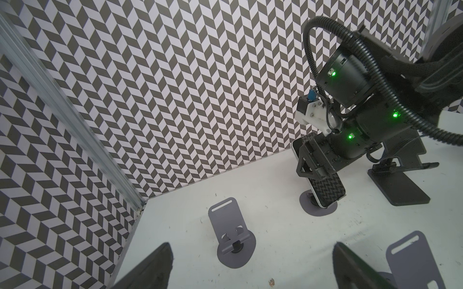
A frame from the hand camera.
[request] How should I move, left or right, to get my gripper in line with the grey stand @ (235, 238)? Format: JSON
[reply] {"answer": "left"}
[request] The gripper needs to line up with the black stand @ (402, 193); what side-to-side move does that take? Answer in cm. Format: JSON Positive means right.
[reply] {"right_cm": 33.5}
[request] Forward gap along the approach axis between gripper tips and the black stand @ (402, 193)? Answer in cm. Format: JSON
[reply] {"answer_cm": 21.2}
